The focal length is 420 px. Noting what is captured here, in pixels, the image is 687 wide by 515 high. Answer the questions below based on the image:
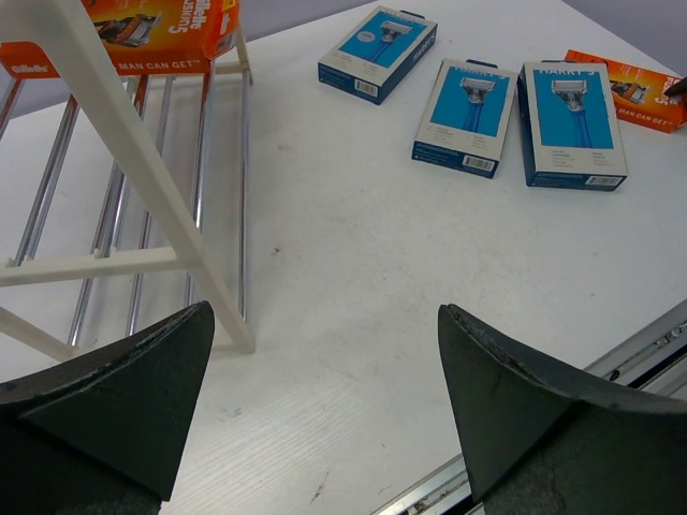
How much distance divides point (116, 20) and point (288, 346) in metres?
0.346

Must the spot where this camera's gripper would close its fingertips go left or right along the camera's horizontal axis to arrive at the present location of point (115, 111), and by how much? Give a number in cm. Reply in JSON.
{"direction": "left", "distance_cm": 9.0}

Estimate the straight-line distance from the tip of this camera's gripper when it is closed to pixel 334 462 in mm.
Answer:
290

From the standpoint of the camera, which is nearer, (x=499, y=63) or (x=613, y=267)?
(x=613, y=267)

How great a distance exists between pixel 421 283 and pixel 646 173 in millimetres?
358

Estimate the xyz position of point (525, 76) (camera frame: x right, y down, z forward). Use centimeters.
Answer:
(26.4, -26.6, 60.0)

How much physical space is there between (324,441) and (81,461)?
1.146 feet

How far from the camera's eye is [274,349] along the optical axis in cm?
44.3

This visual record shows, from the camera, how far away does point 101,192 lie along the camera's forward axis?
552 mm

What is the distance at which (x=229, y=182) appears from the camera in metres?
0.557

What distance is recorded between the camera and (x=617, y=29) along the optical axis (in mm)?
760

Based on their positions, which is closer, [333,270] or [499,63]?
[333,270]

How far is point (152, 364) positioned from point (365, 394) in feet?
1.119

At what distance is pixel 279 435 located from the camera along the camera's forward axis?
0.400 metres

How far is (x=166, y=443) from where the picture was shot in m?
0.110

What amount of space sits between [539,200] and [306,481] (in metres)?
0.429

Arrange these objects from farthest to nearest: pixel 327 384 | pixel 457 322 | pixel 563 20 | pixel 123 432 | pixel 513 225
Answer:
pixel 563 20
pixel 513 225
pixel 327 384
pixel 457 322
pixel 123 432

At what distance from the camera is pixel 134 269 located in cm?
28.0

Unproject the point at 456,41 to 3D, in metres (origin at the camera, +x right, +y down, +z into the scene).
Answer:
(0.197, -0.377, 0.713)

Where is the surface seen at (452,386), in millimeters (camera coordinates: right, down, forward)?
(35, 39, 131)

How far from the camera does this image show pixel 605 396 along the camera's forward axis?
2.73 inches

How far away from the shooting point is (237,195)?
547mm

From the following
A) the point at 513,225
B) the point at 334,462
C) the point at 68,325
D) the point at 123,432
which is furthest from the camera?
the point at 513,225

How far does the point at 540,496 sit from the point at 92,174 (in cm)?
63.9

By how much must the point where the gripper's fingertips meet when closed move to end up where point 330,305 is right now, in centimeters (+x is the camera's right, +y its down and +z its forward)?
(-0.7, 3.0, 31.8)

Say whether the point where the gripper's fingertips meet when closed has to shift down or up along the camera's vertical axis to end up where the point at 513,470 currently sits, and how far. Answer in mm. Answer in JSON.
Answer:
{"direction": "down", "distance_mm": 25}

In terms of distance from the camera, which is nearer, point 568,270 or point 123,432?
point 123,432
